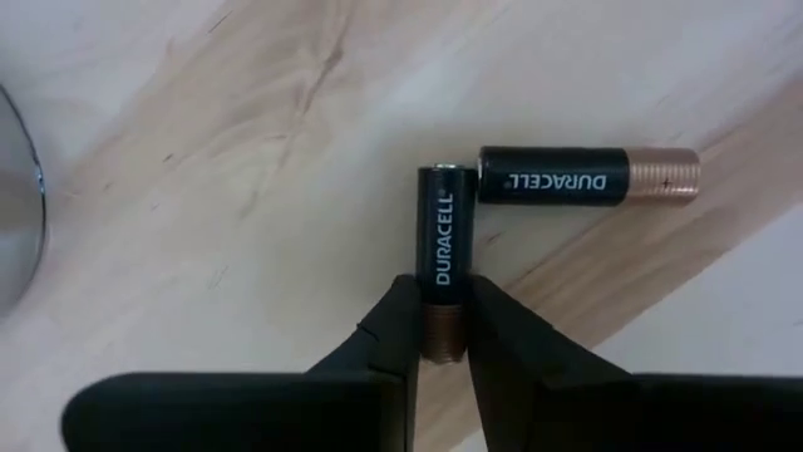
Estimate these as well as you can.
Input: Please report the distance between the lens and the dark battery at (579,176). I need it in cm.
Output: about 8.1 cm
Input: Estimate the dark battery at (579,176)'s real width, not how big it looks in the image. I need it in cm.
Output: about 1.1 cm
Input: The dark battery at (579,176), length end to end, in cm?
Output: about 4.6 cm
